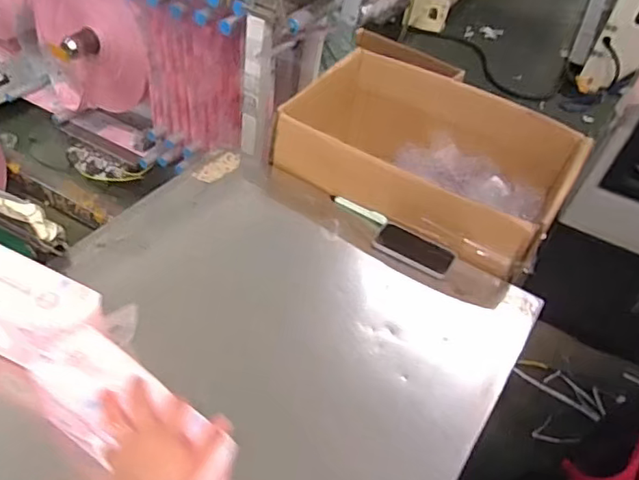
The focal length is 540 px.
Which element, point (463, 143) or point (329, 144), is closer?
point (329, 144)

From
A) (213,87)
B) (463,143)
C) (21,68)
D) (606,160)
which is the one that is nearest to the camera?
(463,143)

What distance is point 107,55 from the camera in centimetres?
203.3

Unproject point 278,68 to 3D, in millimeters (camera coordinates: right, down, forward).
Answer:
(-150, -570, 1930)

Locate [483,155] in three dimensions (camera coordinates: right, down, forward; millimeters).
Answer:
(399, -196, 1416)

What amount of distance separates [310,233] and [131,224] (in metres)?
0.339

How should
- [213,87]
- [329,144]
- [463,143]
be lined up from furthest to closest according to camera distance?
[213,87] > [463,143] > [329,144]

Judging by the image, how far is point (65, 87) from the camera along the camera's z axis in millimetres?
2222

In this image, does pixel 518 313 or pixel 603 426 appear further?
pixel 518 313

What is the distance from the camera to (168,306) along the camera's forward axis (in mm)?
972

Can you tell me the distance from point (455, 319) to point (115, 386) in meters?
0.597

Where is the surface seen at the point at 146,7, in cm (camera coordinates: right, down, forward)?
(-57.5, -74.1, 183.2)

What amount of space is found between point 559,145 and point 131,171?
158.7cm

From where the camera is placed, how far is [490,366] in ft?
2.848

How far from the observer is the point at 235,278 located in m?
0.996

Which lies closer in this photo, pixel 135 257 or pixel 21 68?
pixel 135 257

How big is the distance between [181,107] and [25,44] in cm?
98.7

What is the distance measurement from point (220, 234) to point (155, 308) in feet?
0.607

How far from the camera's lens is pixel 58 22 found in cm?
199.2

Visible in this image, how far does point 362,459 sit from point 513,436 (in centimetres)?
134.4

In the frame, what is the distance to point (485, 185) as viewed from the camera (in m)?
1.343

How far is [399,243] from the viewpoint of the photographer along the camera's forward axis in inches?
41.12

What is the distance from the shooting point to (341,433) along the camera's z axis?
72.9cm
